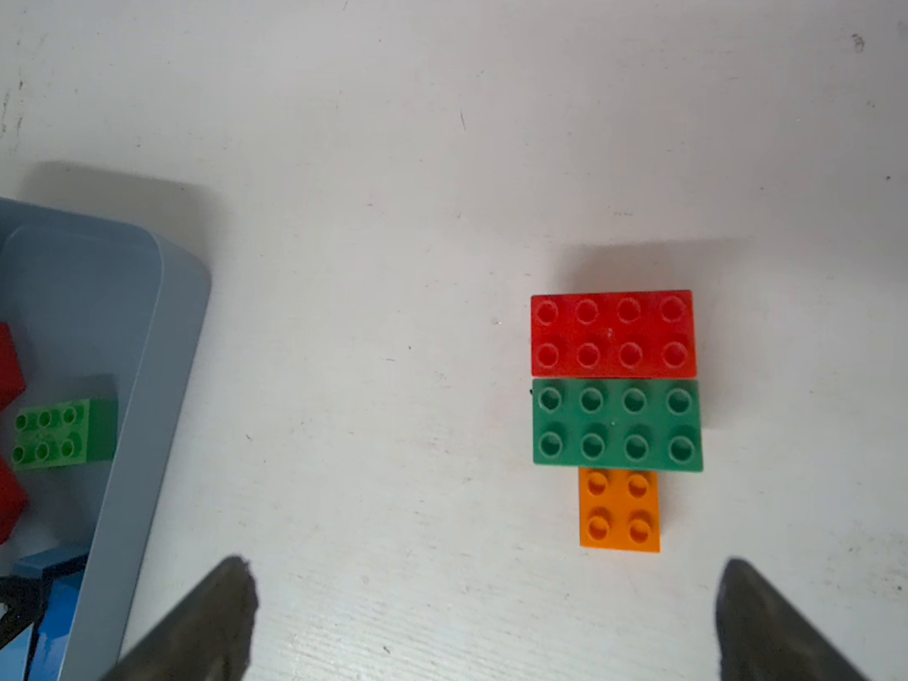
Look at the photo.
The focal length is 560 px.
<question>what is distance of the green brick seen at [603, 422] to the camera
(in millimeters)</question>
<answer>217 mm.</answer>
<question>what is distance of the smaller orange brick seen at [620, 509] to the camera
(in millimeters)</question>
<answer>228 mm.</answer>
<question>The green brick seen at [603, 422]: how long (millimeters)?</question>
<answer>62 mm.</answer>
